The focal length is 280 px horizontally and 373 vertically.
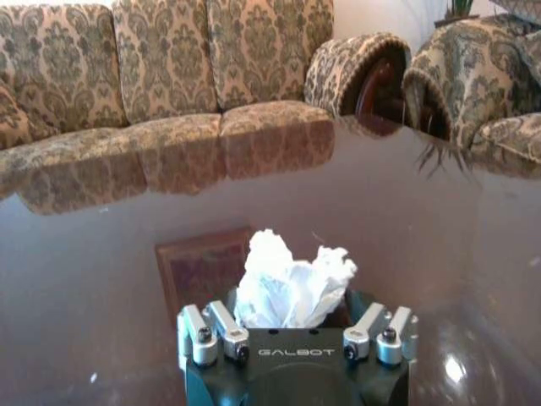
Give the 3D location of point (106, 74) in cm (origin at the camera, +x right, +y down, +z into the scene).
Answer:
(-92.6, -55.4, 152.5)

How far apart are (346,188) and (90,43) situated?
5.499ft

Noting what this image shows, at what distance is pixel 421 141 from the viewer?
0.57 meters

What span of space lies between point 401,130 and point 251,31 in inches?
46.57

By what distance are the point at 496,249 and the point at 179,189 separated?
1.478 feet

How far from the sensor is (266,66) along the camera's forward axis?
1599mm

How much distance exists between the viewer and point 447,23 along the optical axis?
176.9 centimetres

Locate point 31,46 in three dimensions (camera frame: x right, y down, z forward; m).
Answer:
(-1.277, -0.640, 1.451)

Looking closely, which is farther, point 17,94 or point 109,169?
point 17,94

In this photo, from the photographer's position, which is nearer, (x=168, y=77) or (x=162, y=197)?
(x=162, y=197)

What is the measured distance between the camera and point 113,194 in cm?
51.0

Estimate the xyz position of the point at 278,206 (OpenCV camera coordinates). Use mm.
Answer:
(8, -1, 397)

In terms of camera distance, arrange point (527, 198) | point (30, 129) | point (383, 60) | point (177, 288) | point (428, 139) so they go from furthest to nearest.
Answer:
1. point (30, 129)
2. point (383, 60)
3. point (428, 139)
4. point (527, 198)
5. point (177, 288)

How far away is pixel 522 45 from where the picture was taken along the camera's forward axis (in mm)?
892

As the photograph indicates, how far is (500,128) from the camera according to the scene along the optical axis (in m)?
0.82

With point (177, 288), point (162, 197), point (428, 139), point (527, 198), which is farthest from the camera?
point (428, 139)

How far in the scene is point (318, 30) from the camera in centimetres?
161.8

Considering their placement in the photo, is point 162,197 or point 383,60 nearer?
point 162,197

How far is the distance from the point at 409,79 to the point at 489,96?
26.5cm

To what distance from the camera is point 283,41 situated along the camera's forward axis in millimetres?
1595

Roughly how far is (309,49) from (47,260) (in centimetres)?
156.8

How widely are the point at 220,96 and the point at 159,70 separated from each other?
13.95 inches

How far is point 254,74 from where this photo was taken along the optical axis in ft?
5.24
